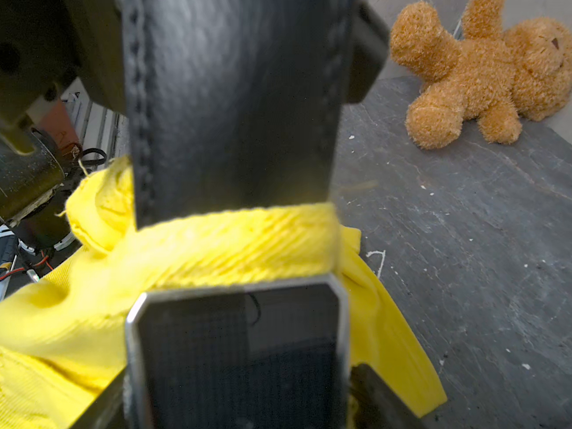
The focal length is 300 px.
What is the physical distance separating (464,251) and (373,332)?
6.72 inches

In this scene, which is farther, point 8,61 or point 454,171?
point 454,171

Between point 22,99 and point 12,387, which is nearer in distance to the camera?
point 22,99

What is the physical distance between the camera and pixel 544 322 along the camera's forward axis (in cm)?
34.0

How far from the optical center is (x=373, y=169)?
45.7 cm

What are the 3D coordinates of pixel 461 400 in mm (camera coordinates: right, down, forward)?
(153, 154, 289)

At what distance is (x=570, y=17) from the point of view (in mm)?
514

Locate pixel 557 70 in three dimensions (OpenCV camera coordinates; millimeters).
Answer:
(394, -199, 484)

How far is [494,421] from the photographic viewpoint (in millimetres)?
282

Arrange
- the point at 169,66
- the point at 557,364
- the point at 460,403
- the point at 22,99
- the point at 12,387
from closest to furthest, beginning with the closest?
the point at 169,66, the point at 22,99, the point at 12,387, the point at 460,403, the point at 557,364

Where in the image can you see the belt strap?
[232, 101]

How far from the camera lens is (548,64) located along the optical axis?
0.472 meters

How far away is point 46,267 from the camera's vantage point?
12.14 inches

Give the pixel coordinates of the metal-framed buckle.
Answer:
(236, 377)

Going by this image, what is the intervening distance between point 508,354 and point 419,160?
25.8 cm

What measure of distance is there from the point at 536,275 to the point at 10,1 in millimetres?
475

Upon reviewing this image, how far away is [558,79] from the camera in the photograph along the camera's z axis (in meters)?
0.490

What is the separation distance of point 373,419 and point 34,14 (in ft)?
0.414

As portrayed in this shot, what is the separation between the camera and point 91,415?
61 millimetres
